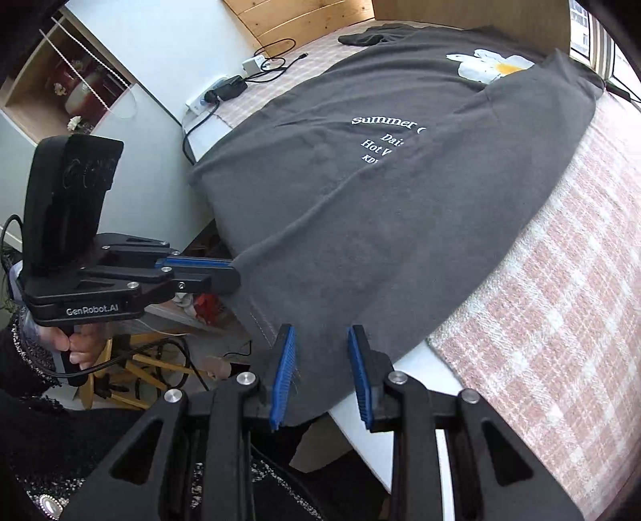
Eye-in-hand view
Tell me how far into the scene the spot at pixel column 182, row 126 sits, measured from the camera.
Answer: approximately 20 in
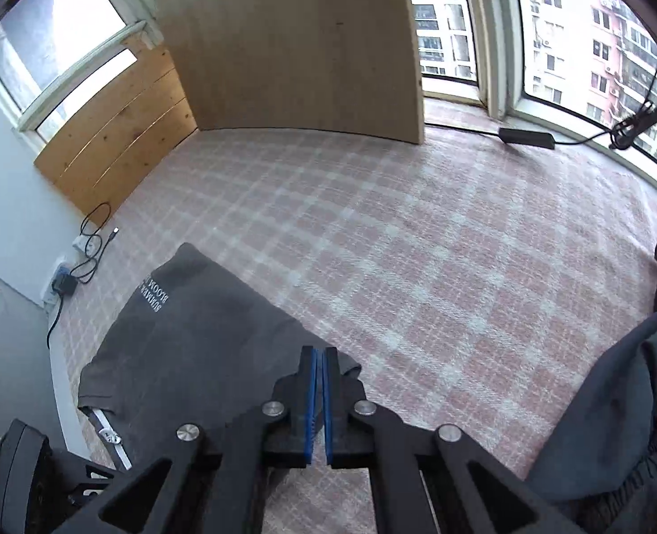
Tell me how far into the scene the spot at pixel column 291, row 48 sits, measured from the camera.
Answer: approximately 11 in
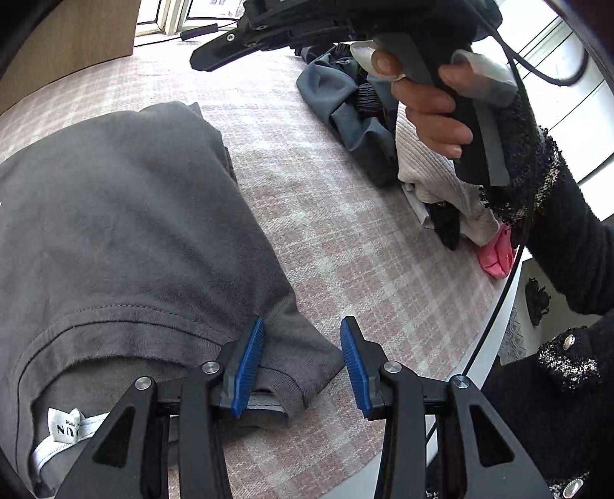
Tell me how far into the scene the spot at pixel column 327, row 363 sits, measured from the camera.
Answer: approximately 5 in
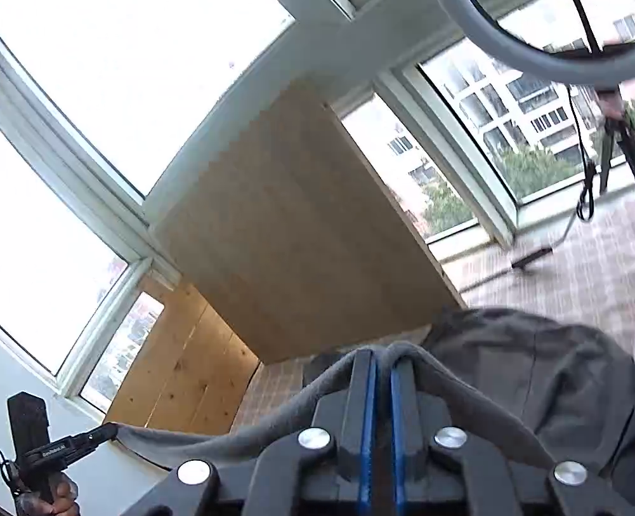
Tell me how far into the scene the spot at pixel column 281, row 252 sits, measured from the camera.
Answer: approximately 26 in
